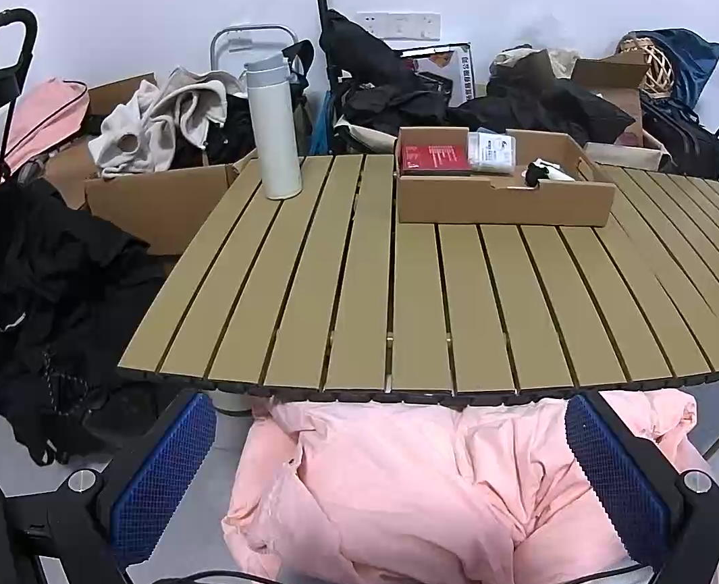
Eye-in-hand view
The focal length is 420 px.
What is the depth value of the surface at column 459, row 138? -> Roughly 66.6 centimetres.
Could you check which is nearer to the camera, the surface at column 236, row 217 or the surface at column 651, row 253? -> The surface at column 651, row 253 is closer to the camera.
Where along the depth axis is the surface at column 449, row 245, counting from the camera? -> 51.5 centimetres.
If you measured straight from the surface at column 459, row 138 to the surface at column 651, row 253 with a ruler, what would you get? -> About 37.2 centimetres apart.
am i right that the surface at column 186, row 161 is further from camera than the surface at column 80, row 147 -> No
